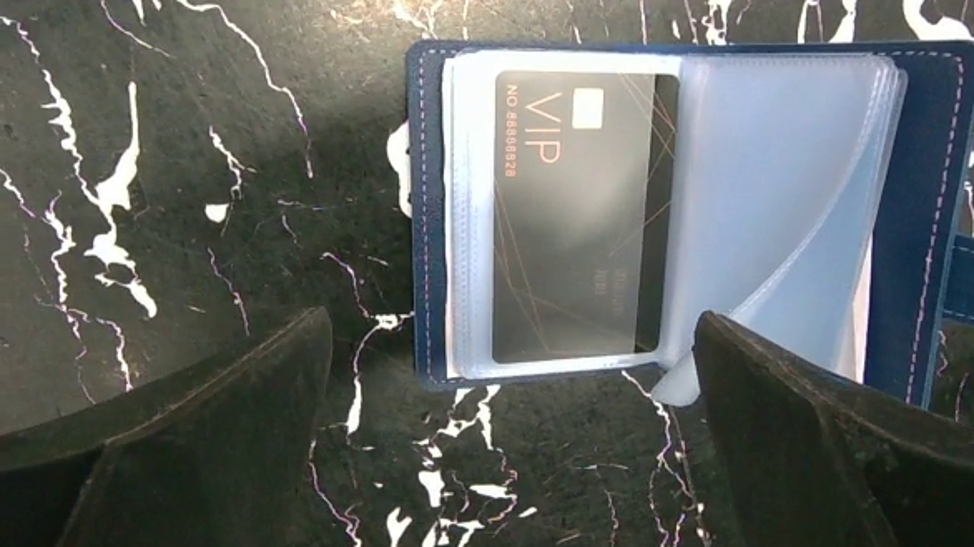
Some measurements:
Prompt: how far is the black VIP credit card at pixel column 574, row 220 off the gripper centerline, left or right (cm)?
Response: For the black VIP credit card at pixel column 574, row 220: 1.7 cm to the right.

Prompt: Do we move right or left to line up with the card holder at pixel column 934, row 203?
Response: The card holder at pixel column 934, row 203? right.

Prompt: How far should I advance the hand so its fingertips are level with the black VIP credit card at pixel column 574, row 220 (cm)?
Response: Around 4.6 cm forward.

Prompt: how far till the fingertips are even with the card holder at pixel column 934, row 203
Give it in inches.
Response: 0.7 in ahead.

